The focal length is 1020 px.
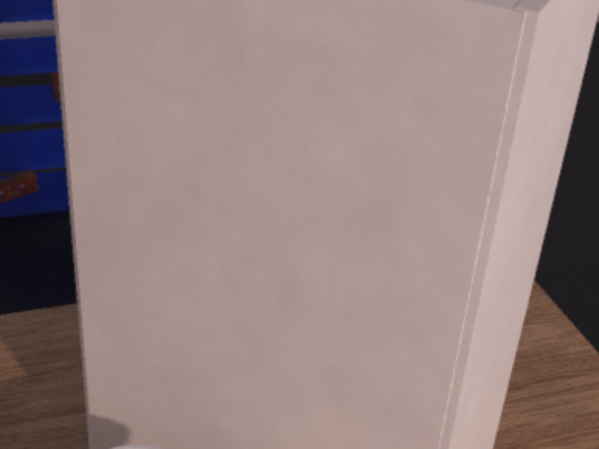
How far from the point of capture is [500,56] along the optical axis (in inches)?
20.57

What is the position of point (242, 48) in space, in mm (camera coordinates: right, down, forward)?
(-33, -101, 591)

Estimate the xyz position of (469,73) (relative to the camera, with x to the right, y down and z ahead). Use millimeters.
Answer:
(88, -78, 535)

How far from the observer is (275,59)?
58.4 cm

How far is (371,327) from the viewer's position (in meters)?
0.65

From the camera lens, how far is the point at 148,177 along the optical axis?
0.67 m

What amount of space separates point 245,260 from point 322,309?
0.06m

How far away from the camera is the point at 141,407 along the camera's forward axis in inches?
31.21

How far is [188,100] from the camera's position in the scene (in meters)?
0.63

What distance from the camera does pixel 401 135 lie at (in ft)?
1.87

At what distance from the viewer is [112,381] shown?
2.605 ft

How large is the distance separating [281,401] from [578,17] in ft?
1.05

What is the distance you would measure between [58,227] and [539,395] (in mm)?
1907

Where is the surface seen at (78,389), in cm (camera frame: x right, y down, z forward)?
(-21.0, 15.6, 95.3)

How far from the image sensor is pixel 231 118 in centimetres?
61.8
